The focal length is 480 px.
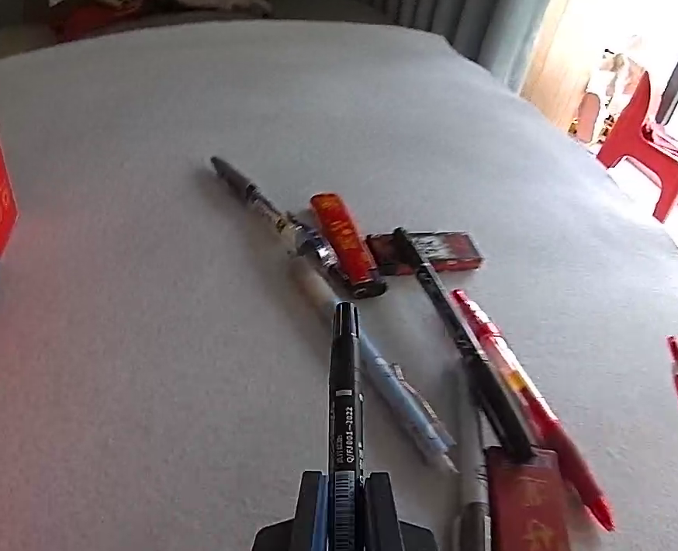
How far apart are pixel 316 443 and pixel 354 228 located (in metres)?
0.12

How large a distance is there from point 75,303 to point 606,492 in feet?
0.85

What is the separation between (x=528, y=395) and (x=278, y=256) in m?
0.14

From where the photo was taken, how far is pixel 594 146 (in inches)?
75.01

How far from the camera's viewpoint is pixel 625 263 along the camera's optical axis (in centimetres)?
30.8

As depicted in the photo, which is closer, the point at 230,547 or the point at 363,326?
the point at 230,547

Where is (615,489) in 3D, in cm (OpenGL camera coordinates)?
(12.6, -9.1, -17.3)

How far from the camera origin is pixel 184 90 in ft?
1.26

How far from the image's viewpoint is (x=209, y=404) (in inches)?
6.89

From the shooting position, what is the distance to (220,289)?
0.722ft

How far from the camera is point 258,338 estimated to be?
202 mm

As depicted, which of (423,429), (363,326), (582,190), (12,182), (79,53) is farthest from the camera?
(79,53)

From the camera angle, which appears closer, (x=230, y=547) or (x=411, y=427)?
(x=230, y=547)

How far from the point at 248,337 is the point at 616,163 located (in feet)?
6.23

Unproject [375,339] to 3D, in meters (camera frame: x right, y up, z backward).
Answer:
(0.017, -0.029, -0.212)

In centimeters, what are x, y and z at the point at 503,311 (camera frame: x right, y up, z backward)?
(8.7, -1.7, -24.2)

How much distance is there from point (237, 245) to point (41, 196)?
0.458 feet

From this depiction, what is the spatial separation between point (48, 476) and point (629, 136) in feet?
6.36

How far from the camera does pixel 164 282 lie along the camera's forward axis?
21.8 cm

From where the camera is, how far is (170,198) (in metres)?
0.27

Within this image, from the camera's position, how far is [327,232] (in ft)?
0.83

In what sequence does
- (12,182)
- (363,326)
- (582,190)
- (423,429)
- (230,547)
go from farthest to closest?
(582,190) > (12,182) > (363,326) > (423,429) > (230,547)

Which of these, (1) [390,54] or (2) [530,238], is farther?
(1) [390,54]
